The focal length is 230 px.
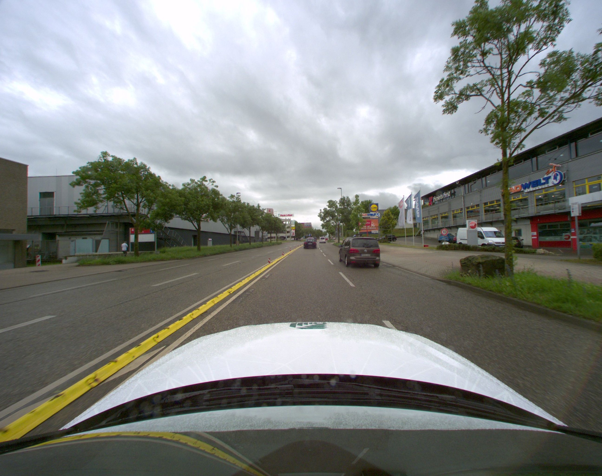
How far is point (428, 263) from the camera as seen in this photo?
11.5m

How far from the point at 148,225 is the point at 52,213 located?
19.9 meters

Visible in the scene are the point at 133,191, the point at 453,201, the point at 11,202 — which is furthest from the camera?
the point at 453,201

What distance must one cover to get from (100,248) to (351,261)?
32.7m

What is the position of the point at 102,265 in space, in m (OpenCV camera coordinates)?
(-14.46, 2.04, 16.06)

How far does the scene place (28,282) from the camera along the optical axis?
33.5 ft

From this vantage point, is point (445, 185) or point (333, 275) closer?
point (333, 275)

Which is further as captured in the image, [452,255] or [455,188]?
[455,188]

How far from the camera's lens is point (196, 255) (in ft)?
77.4

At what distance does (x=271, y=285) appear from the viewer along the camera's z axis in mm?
7233

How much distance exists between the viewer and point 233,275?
942 cm

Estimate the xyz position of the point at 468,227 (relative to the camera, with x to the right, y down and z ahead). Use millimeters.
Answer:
(14884, -846, 20555)

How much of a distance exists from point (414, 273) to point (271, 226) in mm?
56806

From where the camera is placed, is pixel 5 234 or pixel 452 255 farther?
pixel 5 234

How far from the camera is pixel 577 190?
23160mm

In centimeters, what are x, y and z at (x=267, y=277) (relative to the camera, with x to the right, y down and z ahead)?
(-143, 154, 862)

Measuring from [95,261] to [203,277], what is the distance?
1330 cm

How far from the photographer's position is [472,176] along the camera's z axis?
39147 millimetres

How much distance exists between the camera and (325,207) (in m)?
43.9

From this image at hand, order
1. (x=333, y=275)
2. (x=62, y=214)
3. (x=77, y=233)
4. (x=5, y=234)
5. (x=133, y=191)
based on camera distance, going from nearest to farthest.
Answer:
(x=333, y=275)
(x=133, y=191)
(x=5, y=234)
(x=77, y=233)
(x=62, y=214)

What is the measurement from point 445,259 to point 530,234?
85.2 feet

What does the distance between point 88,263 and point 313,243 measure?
22.3 meters

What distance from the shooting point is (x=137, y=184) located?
18525 millimetres
